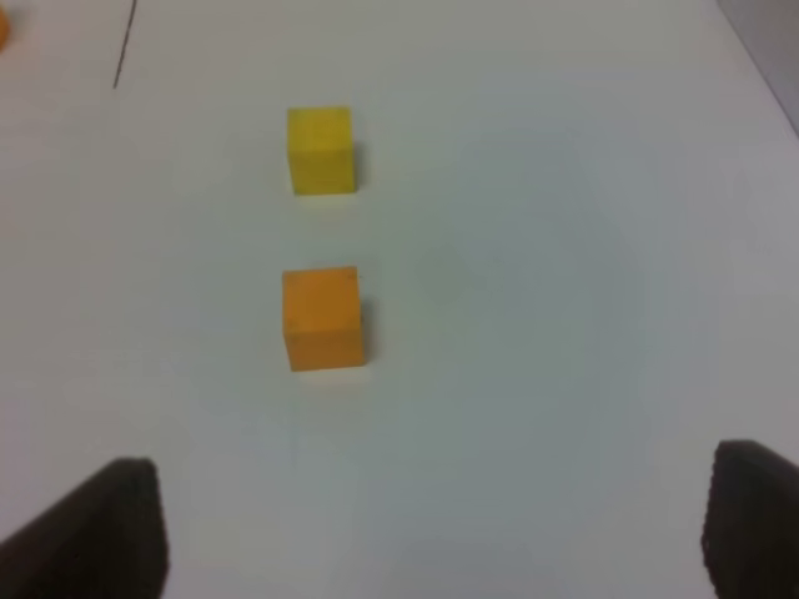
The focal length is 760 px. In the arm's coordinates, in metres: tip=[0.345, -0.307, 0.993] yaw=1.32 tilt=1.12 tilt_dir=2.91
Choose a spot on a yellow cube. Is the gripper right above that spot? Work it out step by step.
Yellow cube: at (320, 131)
Spot straight below the gripper: below the image
Offset right in the image ≈ -0.048 m
Offset up in the image ≈ 0.332 m
Image right, in the arm's axes = (cos(yaw), sin(yaw)) = (cos(1.32), sin(1.32)) = (0.248, 0.969)
Image up, in the arm's axes = (-sin(yaw), cos(yaw)) = (-0.969, 0.248)
Move = offset right × image right + offset up × image up = -0.048 × (0.248, 0.969) + 0.332 × (-0.969, 0.248) = (-0.334, 0.036) m
Goal = tip + move = (0.345, -0.307) + (-0.334, 0.036) = (0.011, -0.271) m
Length of the move = √((-0.334)² + 0.036²) = 0.336 m
Lined up (within 0.02 m)? 0.336 ≥ 0.02, so no
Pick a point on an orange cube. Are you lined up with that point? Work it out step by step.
Orange cube: at (322, 333)
Spot straight below the gripper: below the image
Offset right in the image ≈ -0.040 m
Offset up in the image ≈ 0.184 m
Image right, in the arm's axes = (cos(yaw), sin(yaw)) = (cos(1.32), sin(1.32)) = (0.248, 0.969)
Image up, in the arm's axes = (-sin(yaw), cos(yaw)) = (-0.969, 0.248)
Move = offset right × image right + offset up × image up = -0.040 × (0.248, 0.969) + 0.184 × (-0.969, 0.248) = (-0.188, 0.007) m
Goal = tip + move = (0.345, -0.307) + (-0.188, 0.007) = (0.157, -0.300) m
Length of the move = √((-0.188)² + 0.007²) = 0.188 m
Lined up (within 0.02 m)? 0.188 ≥ 0.02, so no
